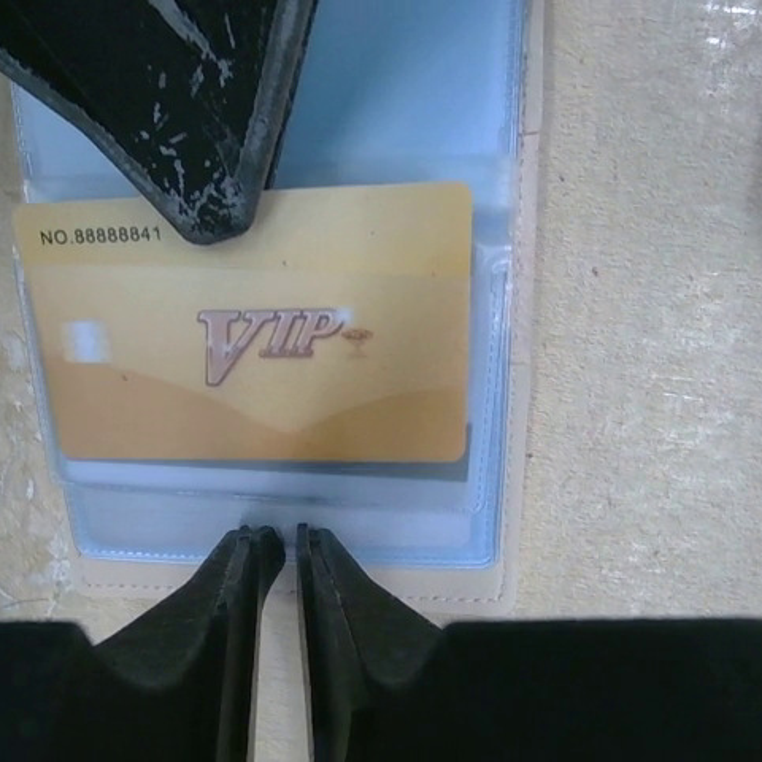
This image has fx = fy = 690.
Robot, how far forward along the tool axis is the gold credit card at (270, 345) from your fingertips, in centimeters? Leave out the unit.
1.1

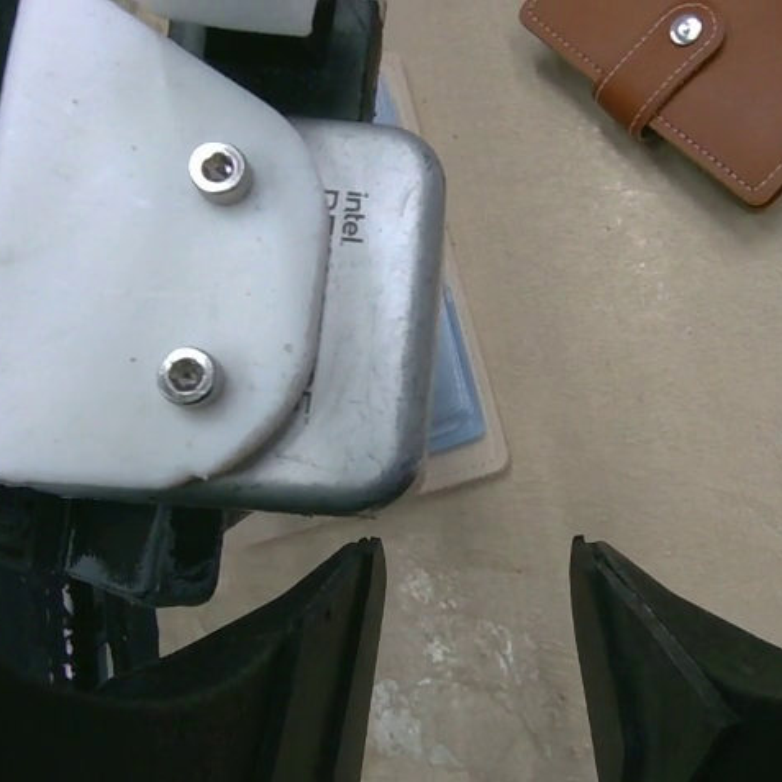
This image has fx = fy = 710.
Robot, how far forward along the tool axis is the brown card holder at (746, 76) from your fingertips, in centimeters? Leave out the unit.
12.8

